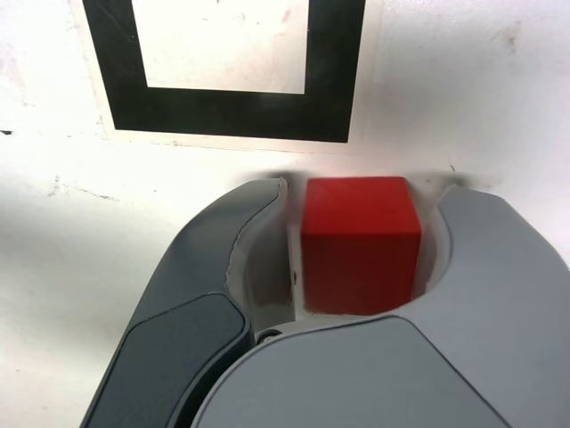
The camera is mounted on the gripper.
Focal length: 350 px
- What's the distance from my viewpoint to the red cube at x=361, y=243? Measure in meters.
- 0.117 m.
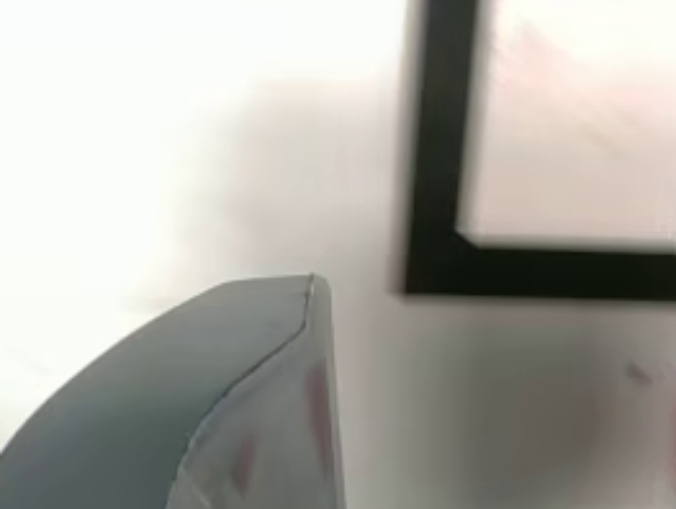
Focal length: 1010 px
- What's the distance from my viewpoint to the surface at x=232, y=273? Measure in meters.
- 0.278 m.
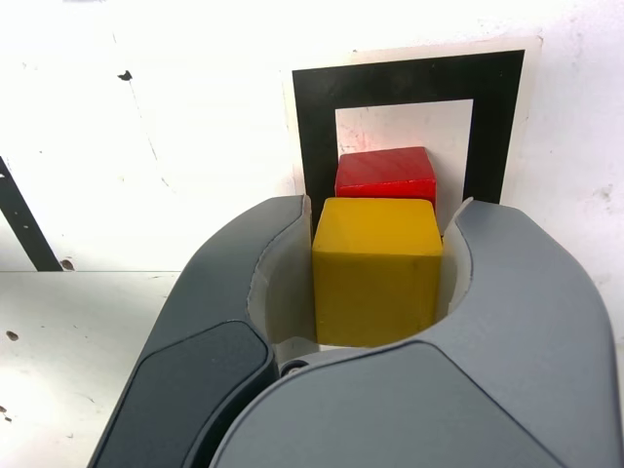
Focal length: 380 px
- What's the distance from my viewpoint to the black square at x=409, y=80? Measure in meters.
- 0.166 m.
